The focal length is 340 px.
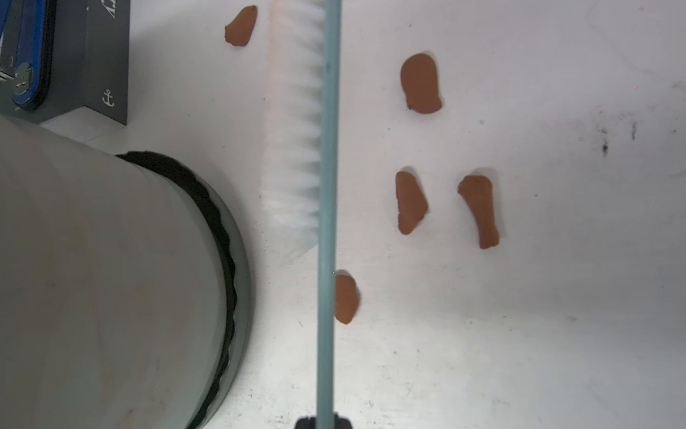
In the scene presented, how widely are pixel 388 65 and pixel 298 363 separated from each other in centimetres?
18.9

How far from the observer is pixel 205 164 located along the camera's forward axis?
0.264 meters

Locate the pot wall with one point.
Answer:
(10, 282)

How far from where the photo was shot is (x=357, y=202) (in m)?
0.221

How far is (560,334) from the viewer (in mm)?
177

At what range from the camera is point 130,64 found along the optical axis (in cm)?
31.2

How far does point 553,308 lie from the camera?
180 millimetres

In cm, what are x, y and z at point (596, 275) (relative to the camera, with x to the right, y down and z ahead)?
(12.4, 2.9, 17.8)

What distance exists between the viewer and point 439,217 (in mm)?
205

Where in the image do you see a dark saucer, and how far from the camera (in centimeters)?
(227,265), 22.3 centimeters

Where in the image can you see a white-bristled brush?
[301, 97]

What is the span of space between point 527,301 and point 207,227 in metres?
0.195

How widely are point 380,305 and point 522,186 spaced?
3.88 inches

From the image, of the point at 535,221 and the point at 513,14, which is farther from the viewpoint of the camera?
the point at 513,14

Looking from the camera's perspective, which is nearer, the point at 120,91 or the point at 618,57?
the point at 618,57

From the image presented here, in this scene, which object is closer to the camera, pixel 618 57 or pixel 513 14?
pixel 618 57

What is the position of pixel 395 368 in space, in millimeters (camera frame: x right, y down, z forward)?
(30, 84, 196)

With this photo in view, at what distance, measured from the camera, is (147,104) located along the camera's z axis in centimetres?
29.6

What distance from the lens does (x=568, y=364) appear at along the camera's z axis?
0.174 m
